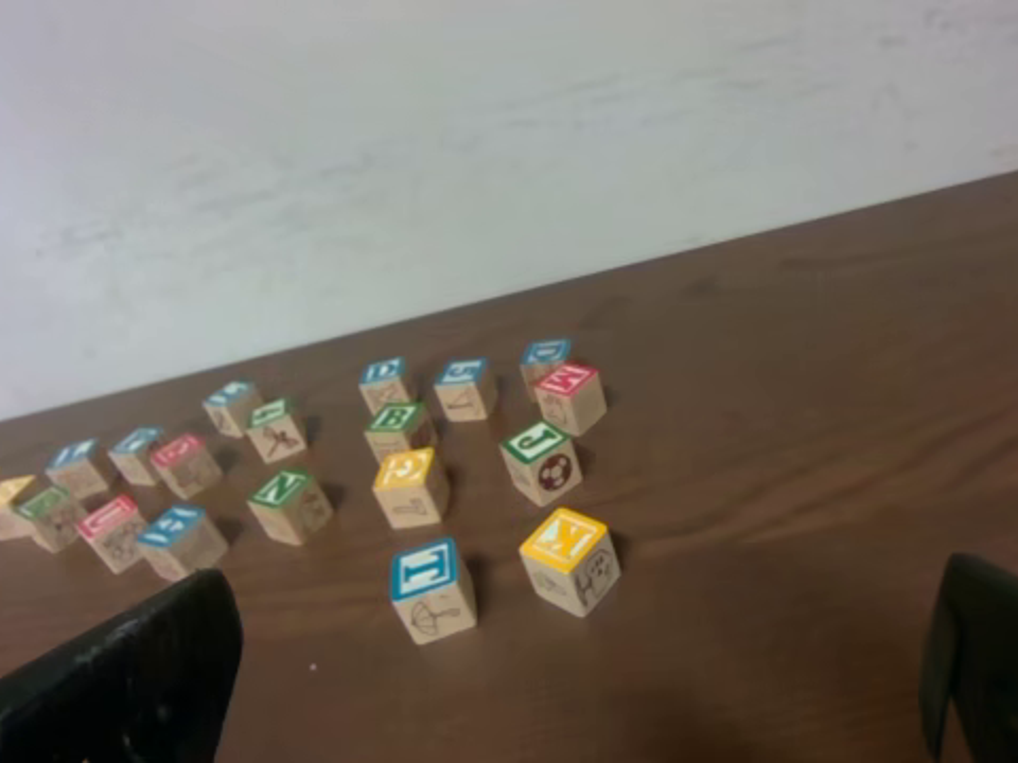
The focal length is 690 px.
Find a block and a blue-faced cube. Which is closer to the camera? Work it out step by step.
Block: at (567, 552), depth ~ 29.7 cm
Blue-faced cube: at (181, 541), depth ~ 37.8 cm
Comparison: 29.7 < 37.8
Closer: block
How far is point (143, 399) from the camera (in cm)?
63.0
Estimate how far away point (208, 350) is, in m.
0.643
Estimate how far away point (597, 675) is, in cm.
27.8
